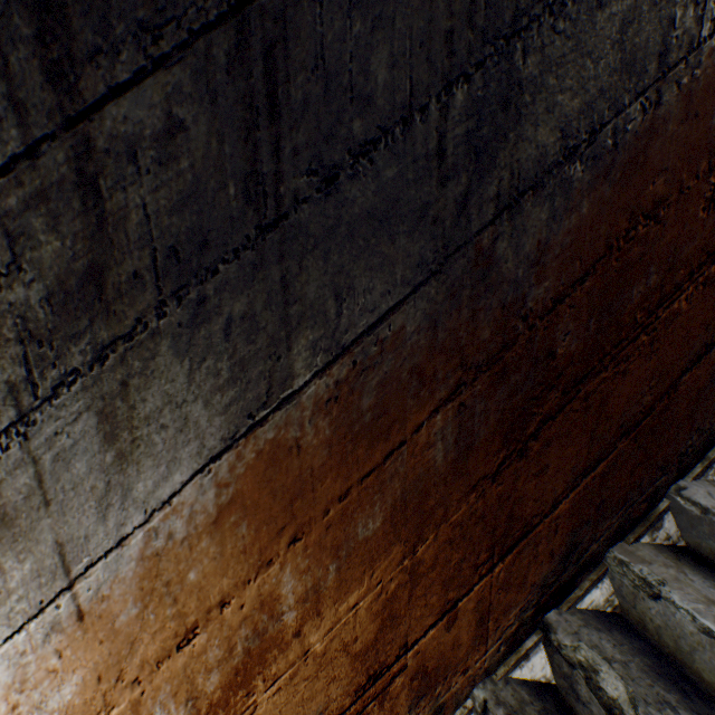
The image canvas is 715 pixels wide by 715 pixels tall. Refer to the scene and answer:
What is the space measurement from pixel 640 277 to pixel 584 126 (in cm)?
42

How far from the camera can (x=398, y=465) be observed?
855mm

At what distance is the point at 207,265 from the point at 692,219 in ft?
4.09

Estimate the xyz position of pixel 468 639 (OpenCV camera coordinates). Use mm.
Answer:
(334, 847, 1073)

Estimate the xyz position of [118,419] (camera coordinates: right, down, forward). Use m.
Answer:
(-0.43, 0.11, 0.64)

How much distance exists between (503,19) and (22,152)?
0.87 meters

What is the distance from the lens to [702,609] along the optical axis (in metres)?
0.97

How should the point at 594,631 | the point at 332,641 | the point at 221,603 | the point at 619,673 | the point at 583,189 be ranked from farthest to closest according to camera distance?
the point at 594,631
the point at 619,673
the point at 332,641
the point at 583,189
the point at 221,603

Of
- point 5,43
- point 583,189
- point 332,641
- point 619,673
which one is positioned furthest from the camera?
point 619,673

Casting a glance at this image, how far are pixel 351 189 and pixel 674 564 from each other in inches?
56.8

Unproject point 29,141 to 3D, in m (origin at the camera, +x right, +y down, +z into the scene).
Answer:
(-0.47, -0.31, 0.51)

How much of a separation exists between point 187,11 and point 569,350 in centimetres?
103

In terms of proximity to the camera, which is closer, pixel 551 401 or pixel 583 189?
pixel 583 189

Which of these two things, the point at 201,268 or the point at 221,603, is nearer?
the point at 201,268

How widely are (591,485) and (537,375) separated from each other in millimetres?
452

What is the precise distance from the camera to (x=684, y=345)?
1.08 meters

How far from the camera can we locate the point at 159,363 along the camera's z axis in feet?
2.11

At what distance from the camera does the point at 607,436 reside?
3.49 ft

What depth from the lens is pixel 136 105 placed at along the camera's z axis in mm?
543

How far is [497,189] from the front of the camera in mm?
776

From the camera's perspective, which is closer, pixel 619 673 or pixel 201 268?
pixel 201 268

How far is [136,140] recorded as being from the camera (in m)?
0.55

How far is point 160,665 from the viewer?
0.78 meters
